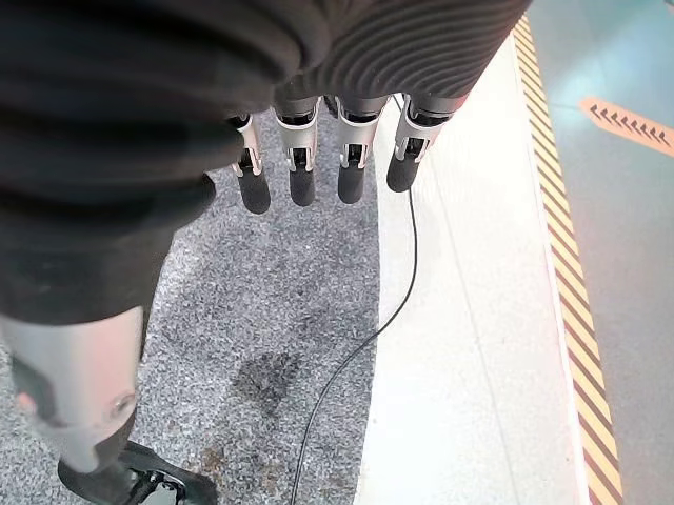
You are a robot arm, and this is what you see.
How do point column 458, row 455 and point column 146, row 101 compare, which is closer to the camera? Point column 146, row 101
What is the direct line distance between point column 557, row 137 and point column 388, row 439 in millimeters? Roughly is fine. 1020 millimeters
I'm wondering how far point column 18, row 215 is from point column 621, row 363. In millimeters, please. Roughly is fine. 987 millimeters
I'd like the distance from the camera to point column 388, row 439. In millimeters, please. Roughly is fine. 531 millimeters
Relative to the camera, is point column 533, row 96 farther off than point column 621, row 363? Yes
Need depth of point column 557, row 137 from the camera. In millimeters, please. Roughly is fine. 1014 millimeters
